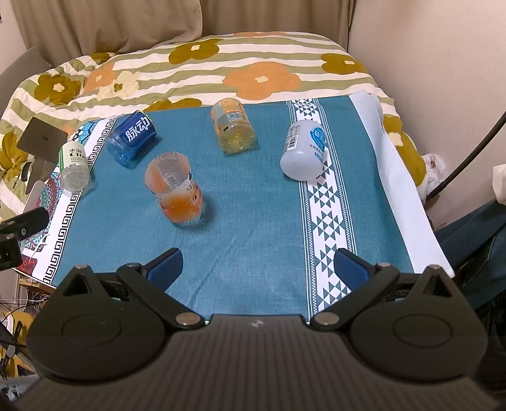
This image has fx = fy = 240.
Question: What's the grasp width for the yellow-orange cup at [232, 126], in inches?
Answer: The yellow-orange cup at [232, 126]: about 2.1 inches.

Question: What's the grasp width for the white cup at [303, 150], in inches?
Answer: The white cup at [303, 150]: about 2.3 inches.

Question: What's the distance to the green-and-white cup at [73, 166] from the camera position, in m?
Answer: I'd say 0.315 meters.

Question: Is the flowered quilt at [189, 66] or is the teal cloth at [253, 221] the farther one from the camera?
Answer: That's the flowered quilt.

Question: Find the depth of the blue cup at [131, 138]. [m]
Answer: Approximately 0.349 meters.

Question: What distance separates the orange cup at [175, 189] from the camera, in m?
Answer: Roughly 0.250 meters.

